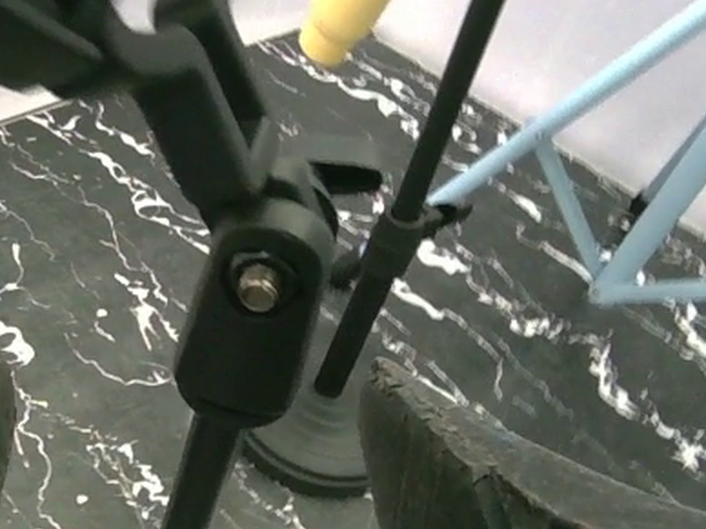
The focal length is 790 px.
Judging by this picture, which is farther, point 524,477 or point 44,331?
point 44,331

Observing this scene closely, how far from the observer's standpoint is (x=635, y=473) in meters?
0.50

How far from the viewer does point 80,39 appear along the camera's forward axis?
69 mm

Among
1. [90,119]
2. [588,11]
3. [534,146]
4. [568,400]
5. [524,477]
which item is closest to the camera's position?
[524,477]

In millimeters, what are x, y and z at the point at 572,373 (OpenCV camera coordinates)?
(140, 72, 551)

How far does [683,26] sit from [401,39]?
18.13 inches

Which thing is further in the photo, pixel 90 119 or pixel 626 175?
pixel 626 175

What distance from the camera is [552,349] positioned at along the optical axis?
0.56 m

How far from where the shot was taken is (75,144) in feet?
1.87

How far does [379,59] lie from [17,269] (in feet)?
1.54

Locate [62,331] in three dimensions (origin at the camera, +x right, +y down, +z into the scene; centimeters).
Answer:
(-16.9, 3.9, 43.8)

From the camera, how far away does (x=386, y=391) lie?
131mm

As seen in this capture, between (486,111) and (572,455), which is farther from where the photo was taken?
(486,111)

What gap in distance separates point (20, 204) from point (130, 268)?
3.62 inches

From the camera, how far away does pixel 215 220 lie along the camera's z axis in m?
0.10

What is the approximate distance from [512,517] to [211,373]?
0.166ft

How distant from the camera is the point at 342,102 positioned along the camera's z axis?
729mm

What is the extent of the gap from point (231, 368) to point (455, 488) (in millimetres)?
37

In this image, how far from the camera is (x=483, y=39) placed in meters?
0.31

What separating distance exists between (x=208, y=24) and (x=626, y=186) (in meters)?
0.72

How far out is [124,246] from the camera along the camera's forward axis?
505 mm

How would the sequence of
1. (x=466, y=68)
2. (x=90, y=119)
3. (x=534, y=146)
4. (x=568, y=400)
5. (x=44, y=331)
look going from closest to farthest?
1. (x=466, y=68)
2. (x=44, y=331)
3. (x=534, y=146)
4. (x=568, y=400)
5. (x=90, y=119)

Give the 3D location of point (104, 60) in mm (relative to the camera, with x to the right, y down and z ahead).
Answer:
(-24, -20, 73)
